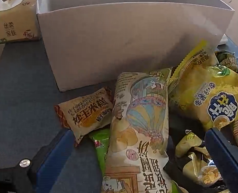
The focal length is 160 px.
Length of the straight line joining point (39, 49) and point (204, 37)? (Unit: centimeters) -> 29.5 centimeters.
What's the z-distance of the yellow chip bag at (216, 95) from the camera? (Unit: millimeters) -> 158 millimeters.
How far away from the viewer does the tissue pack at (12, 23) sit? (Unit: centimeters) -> 23.6 centimeters.
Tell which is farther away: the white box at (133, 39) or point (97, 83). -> Point (97, 83).
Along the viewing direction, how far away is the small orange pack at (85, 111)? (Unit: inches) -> 7.2 inches.
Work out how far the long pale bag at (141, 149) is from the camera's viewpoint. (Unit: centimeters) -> 12.6 centimeters.
